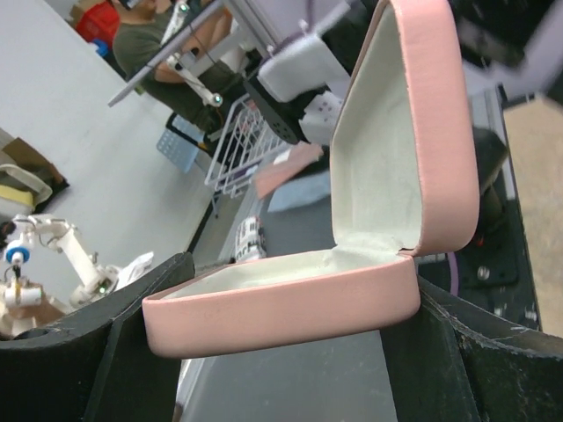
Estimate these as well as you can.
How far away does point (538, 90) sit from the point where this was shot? 616 mm.
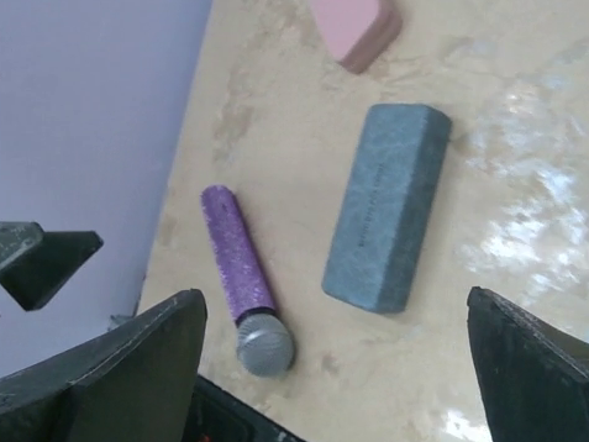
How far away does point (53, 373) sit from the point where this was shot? 90 mm.
